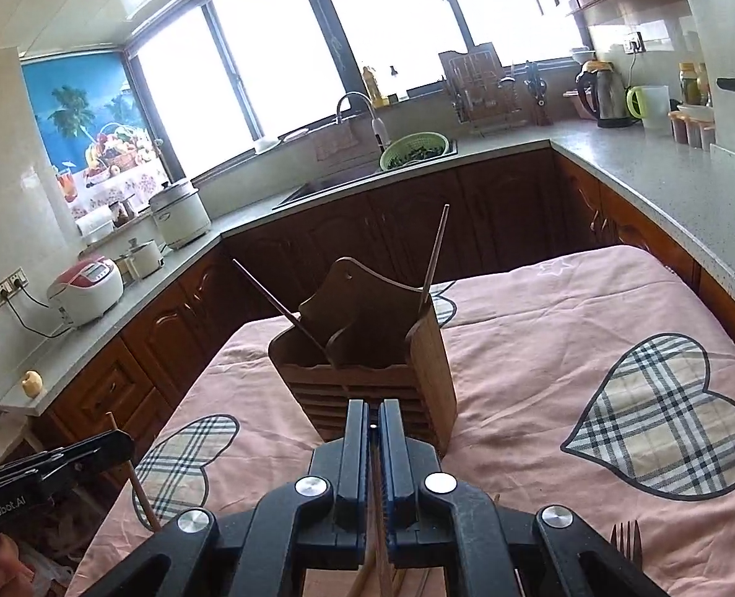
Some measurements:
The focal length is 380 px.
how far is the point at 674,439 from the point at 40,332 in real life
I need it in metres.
Around 1.85 meters.

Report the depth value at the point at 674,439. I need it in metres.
Looks like 0.22 meters.

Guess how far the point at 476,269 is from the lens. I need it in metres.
Its depth is about 1.36 meters.

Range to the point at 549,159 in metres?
Around 1.10 meters.

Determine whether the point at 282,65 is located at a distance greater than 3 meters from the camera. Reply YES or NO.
NO

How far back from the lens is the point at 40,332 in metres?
It's about 1.14 meters away.

